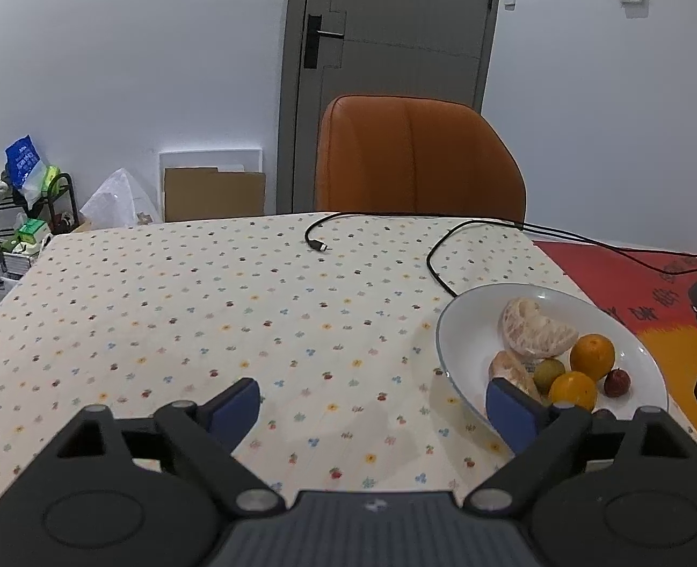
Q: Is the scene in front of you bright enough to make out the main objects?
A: Yes, the lighting is even and bright enough to make out the main objects clearly.
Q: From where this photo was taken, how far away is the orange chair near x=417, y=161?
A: 72 centimeters
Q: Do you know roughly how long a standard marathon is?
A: A standard marathon is about 42.2 kilometres long.
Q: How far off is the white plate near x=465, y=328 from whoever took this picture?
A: 32 centimeters
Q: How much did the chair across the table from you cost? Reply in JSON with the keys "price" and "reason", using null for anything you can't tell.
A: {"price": null, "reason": "I can't tell what the chair cost from a photo, and no price tag is visible."}
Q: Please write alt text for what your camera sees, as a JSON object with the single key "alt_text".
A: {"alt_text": "A robot gripper above a table with a patterned cloth, a dish of fruit on the right, black cables, and a brown chair in front of a grey door."}
